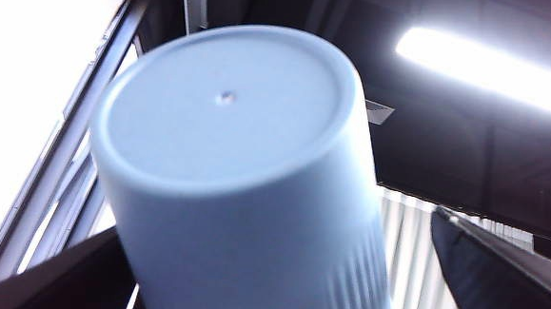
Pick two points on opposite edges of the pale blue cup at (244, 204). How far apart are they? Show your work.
True size: about 5.3 cm
Endpoints: (116, 223), (375, 185)
Apparent size = sqrt((375 - 116)^2 + (223 - 185)^2) = 262 px
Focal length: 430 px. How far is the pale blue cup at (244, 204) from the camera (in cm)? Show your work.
Depth = focal length * true size / apparent size = 430 * 5.3 / 262 = 8.7 cm
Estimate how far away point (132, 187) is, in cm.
7.7
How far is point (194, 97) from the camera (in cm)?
9.0
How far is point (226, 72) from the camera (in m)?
0.095
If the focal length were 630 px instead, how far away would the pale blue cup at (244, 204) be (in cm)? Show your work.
Depth = focal length * true size / apparent size = 630 * 5.3 / 262 = 12.7 cm
